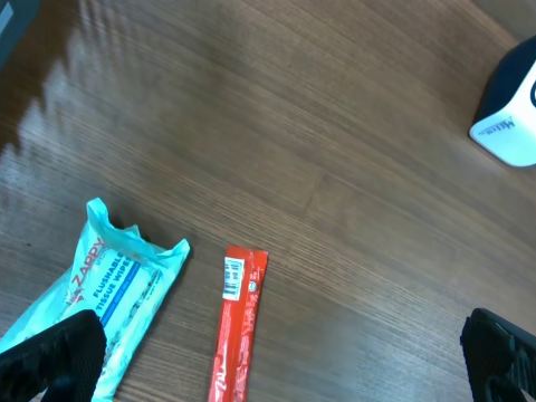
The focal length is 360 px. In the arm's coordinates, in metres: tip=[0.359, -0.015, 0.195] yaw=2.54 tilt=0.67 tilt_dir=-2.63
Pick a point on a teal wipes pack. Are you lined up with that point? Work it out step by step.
Teal wipes pack: pixel (117, 280)
Spot straight below the gripper: (198, 275)
Error right in the image ≈ -0.056 m
Error up in the image ≈ -0.001 m
Image right, in the arm's axes = (cos(yaw), sin(yaw)) = (cos(2.54), sin(2.54)) = (-0.824, 0.566)
Image up, in the arm's axes = (-sin(yaw), cos(yaw)) = (-0.566, -0.824)
Move = error right * image right + error up * image up = -0.056 * (-0.824, 0.566) + (-0.001) * (-0.566, -0.824) = (0.047, -0.031) m
New position = tip + move = (0.359, -0.015) + (0.047, -0.031) = (0.406, -0.046) m
Distance to move = sqrt(0.047^2 + (-0.031)^2) = 0.056 m
Lined up (within 0.02 m)? 0.056 >= 0.02, so no
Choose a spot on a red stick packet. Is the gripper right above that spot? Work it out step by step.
Red stick packet: pixel (246, 261)
Spot straight below the gripper: (198, 275)
Error right in the image ≈ 0.037 m
Error up in the image ≈ 0.011 m
Image right, in the arm's axes = (cos(yaw), sin(yaw)) = (cos(2.54), sin(2.54)) = (-0.824, 0.566)
Image up, in the arm's axes = (-sin(yaw), cos(yaw)) = (-0.566, -0.824)
Move = error right * image right + error up * image up = 0.037 * (-0.824, 0.566) + 0.011 * (-0.566, -0.824) = (-0.037, 0.012) m
New position = tip + move = (0.359, -0.015) + (-0.037, 0.012) = (0.322, -0.003) m
Distance to move = sqrt((-0.037)^2 + 0.012^2) = 0.039 m
Lined up (within 0.02 m)? 0.039 >= 0.02, so no
